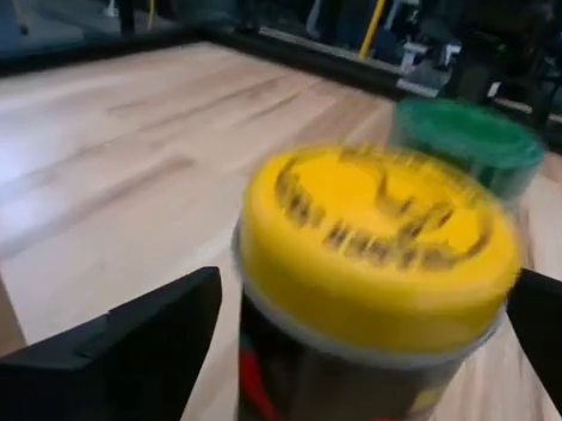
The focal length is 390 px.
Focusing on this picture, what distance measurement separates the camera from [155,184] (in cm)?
27.1

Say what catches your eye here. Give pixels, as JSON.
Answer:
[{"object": "yellow-capped jar", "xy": [375, 255]}, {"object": "green-capped jar", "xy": [471, 138]}]

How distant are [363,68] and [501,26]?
0.189m

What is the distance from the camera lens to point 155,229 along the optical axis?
23.1 centimetres

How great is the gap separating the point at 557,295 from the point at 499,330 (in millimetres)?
146

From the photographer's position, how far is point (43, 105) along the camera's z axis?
343 mm

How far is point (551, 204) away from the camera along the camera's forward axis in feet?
1.091

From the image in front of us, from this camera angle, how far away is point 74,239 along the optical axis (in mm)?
215

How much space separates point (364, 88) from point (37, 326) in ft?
1.494

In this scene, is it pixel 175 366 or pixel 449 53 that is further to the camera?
pixel 449 53

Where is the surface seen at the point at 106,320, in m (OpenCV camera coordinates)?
(-0.031, 0.020, 0.073)

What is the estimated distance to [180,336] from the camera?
85 millimetres

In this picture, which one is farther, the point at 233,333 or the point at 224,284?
the point at 224,284

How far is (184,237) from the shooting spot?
8.98 inches

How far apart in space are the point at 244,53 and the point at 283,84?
120 mm

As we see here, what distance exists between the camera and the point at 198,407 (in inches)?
5.82

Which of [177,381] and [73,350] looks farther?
[177,381]

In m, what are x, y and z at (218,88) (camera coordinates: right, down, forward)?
(-0.069, -0.137, 0.446)
